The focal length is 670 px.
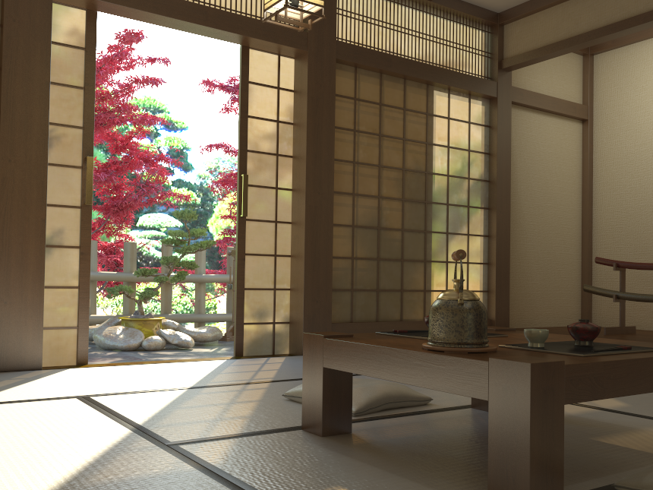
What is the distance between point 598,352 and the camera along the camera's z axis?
192 centimetres

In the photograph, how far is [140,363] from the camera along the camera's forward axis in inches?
168

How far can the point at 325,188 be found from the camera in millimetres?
5021

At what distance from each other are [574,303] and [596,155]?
1518 millimetres

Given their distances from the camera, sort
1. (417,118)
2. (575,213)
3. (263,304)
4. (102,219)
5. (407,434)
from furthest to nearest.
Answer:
(102,219) > (575,213) > (417,118) > (263,304) > (407,434)

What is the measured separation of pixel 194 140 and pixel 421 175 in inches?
249

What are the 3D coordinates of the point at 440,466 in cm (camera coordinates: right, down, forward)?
(33, 65, 197)

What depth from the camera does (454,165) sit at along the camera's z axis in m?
5.93

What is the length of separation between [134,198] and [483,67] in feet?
12.6

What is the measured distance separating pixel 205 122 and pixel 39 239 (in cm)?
765

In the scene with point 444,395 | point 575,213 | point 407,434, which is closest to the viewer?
point 407,434

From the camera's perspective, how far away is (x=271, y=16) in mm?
3274

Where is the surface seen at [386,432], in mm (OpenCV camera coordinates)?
(213, 670, 2391)

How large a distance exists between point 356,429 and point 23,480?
1.14 meters

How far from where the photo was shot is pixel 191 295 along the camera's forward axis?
1101cm

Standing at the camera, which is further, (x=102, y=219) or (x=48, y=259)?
(x=102, y=219)

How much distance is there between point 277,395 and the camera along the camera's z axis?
10.2ft

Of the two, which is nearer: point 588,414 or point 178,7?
point 588,414

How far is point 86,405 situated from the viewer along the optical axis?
278cm

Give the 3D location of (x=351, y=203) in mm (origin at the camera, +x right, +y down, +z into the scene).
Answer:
(192, -325, 5267)

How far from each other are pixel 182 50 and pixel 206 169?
1975mm

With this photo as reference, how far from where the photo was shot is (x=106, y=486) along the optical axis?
5.58 feet

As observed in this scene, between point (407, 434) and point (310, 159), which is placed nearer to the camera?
point (407, 434)
